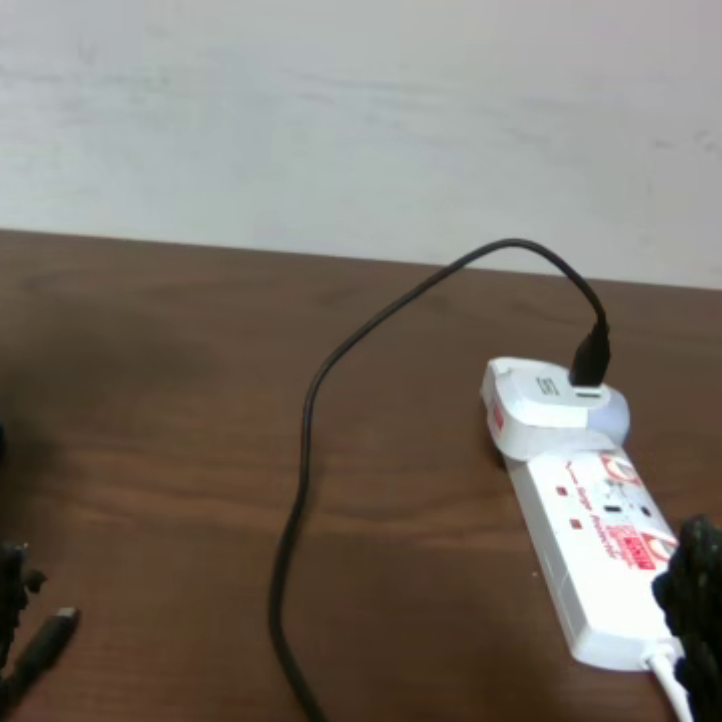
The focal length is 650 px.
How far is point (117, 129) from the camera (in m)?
0.551
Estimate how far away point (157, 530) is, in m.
0.311
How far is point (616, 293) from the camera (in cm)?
58.3
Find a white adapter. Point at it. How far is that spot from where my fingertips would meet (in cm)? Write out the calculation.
Where the fingertips would meet: pixel (327, 597), depth ≈ 9.5 cm
White adapter: pixel (556, 422), depth ≈ 34.3 cm
Forward = object depth - fingertip depth = 34.3 - 9.5 = 24.8 cm
Right of the fingertips ≈ 12.0 cm
Down from the fingertips ≈ -0.1 cm
Distance = √(forward² + right² + down²) = √(24.8² + 12.0² + (-0.1)²) = 27.6 cm
